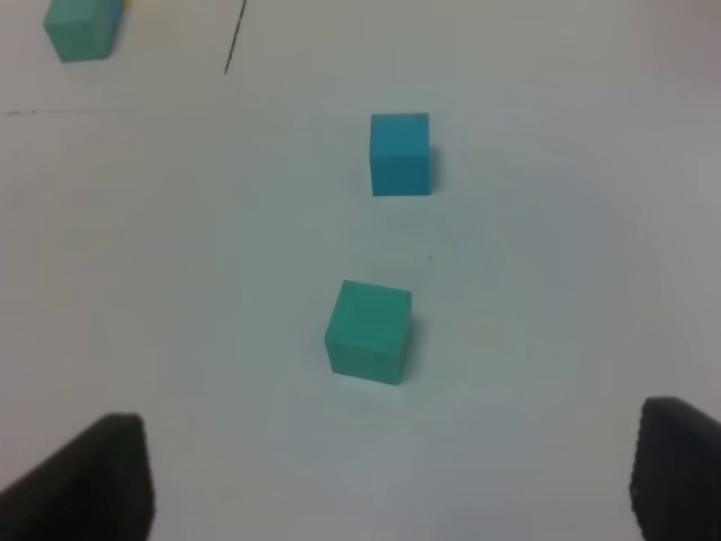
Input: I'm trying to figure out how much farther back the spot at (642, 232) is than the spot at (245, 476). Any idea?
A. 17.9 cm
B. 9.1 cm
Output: B.
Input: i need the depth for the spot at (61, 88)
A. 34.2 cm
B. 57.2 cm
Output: B.
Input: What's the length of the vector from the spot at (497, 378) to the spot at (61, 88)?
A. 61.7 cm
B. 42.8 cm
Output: B.
